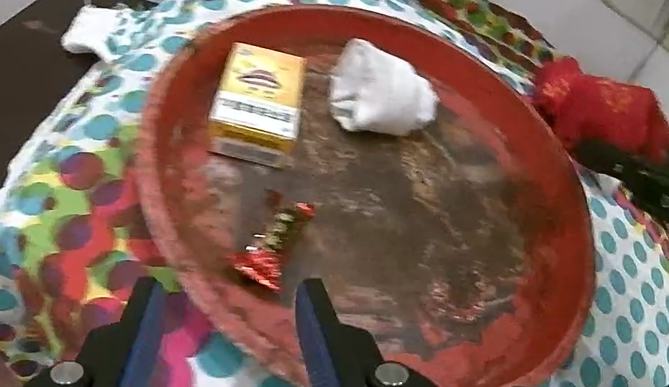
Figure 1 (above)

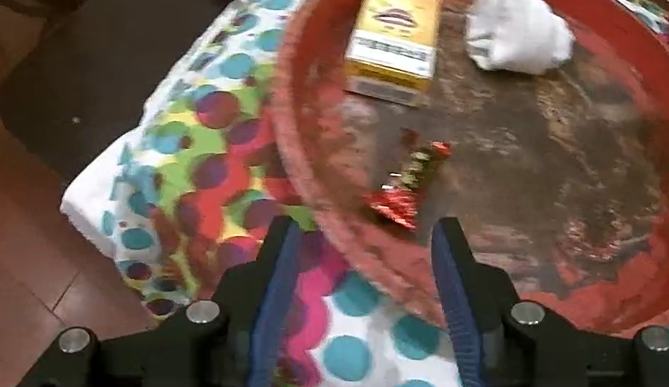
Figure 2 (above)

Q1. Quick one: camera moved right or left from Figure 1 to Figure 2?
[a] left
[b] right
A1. a

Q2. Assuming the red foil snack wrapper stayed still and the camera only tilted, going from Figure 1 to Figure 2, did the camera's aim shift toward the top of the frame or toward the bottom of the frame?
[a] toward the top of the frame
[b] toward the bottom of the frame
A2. b

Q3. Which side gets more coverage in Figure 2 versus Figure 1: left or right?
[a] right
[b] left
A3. b

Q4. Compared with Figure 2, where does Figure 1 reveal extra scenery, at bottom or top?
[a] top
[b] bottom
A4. a

